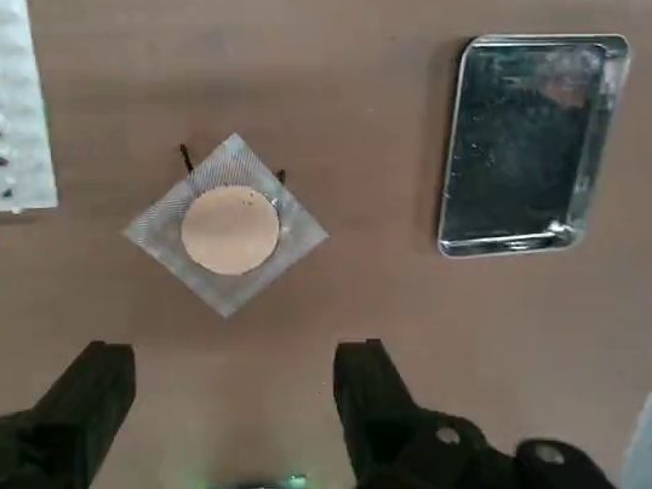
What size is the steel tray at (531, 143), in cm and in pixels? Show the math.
Physical size ≈ 26.8 cm
Opposite edges: (517, 253), (548, 34)
Apparent size = √((548 - 517)² + (253 - 34)²) = 221 px
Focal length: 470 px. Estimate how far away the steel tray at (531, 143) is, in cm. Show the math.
Depth = focal length × physical size / apparent size = 470 × 26.8 / 221 = 57.0 cm
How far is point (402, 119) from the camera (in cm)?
52.4
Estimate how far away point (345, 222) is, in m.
0.559
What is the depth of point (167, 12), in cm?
44.7
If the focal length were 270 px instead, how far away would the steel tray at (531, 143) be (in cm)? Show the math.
Depth = focal length × physical size / apparent size = 270 × 26.8 / 221 = 32.7 cm
